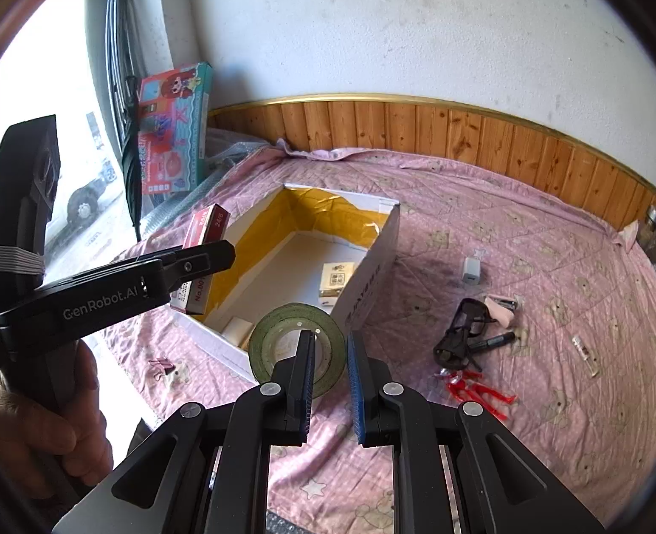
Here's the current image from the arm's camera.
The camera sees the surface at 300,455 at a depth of 10 inches.
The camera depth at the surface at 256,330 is 5 inches.
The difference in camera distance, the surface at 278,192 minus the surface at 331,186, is -8 inches.
